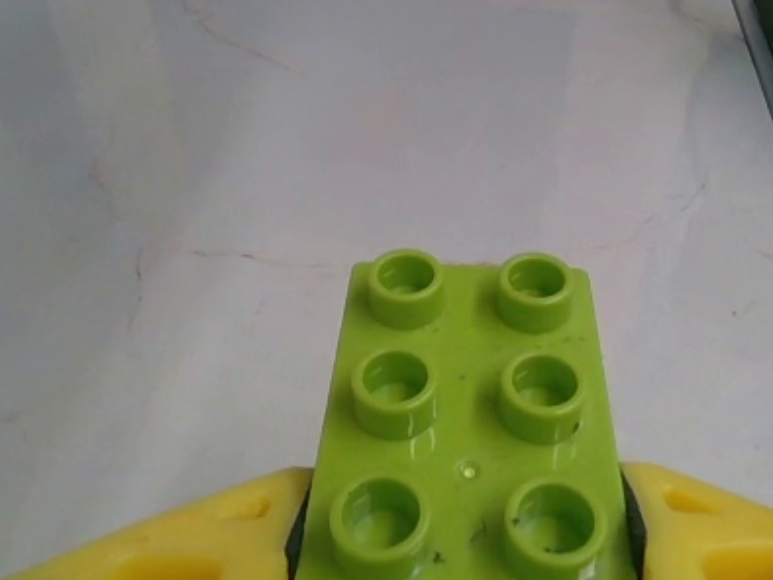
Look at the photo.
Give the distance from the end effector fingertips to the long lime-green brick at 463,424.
16 millimetres

